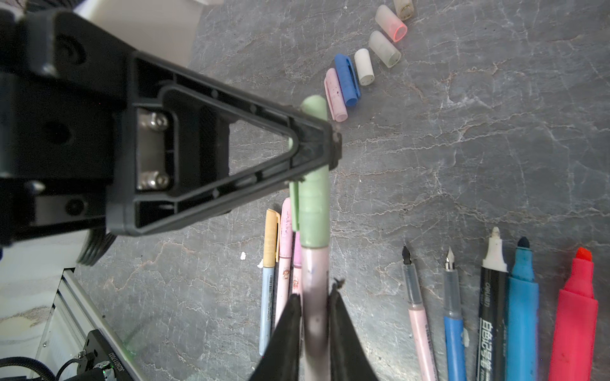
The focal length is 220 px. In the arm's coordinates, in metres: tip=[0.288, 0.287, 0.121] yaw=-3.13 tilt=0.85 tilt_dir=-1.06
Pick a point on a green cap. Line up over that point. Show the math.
Green cap: pixel (313, 204)
Spot straight below the gripper: (371, 277)
Gap right in the picture ~ 0.010 m (as if seen from straight overhead; perspective puts the point's pixel left of the landing spot)
Gap up in the picture ~ 0.040 m
Picture right, in the arm's axes = (cos(yaw), sin(yaw)) = (cos(-3.13), sin(-3.13)) = (-1.000, -0.012)
Picture up, in the arm's axes = (-sin(yaw), cos(yaw)) = (0.012, -1.000)
Move = gap right * picture right + gap up * picture up = 0.010 * (-1.000, -0.012) + 0.040 * (0.012, -1.000) = (-0.010, -0.040) m
Goal = tip + move = (0.288, 0.287) + (-0.010, -0.040) = (0.278, 0.247) m
Length of the move = sqrt((-0.010)**2 + (-0.040)**2) = 0.041 m
Lined up to begin with (within 0.02 m)? 0.041 >= 0.02, so no
